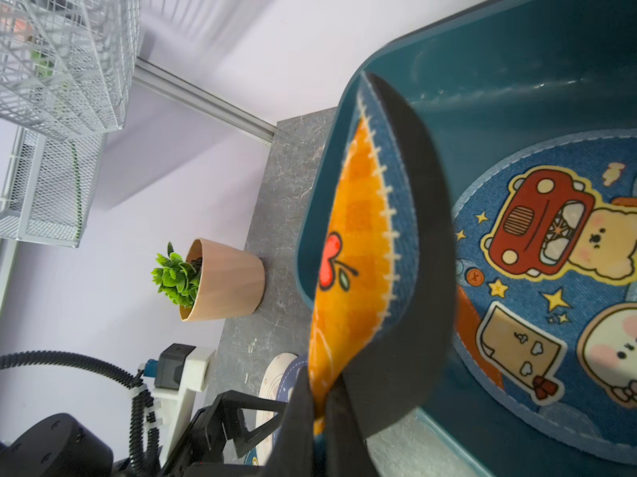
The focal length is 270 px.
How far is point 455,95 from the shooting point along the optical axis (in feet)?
0.804

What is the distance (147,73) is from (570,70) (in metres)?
0.591

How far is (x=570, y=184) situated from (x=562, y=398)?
0.126 m

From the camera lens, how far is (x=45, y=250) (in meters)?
0.473

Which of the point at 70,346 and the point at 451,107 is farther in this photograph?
the point at 70,346

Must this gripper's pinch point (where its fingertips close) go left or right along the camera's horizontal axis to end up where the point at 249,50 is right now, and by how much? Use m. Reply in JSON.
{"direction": "left", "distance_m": 0.092}

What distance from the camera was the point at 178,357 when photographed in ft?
0.782

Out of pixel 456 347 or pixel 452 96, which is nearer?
pixel 456 347

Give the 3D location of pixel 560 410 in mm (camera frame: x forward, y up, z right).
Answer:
(167, -98, 147)

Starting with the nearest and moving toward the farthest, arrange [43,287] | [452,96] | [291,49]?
[452,96] < [291,49] < [43,287]

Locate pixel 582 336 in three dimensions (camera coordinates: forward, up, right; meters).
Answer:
(0.166, -0.055, 0.159)

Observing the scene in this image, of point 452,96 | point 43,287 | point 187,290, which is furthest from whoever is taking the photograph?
point 43,287

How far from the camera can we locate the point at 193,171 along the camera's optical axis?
578mm

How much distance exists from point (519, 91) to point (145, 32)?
48.9 cm

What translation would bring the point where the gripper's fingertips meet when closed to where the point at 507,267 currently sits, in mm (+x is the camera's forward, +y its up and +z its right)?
(105, 29, 141)

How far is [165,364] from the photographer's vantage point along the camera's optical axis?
237 millimetres

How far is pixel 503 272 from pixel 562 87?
128 mm

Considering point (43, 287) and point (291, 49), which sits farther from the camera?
point (43, 287)

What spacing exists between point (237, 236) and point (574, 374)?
601mm

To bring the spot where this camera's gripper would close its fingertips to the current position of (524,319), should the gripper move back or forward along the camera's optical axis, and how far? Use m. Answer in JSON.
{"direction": "forward", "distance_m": 0.092}

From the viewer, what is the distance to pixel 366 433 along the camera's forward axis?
0.098 meters

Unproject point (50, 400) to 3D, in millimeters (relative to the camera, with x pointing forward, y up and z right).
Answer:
(522, -300, -532)

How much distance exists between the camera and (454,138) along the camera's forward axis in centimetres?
24.7

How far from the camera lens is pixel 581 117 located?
0.590 ft

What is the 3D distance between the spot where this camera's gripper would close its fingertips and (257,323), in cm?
42.6

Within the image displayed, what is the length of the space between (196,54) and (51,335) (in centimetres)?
54.7

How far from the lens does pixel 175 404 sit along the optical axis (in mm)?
231
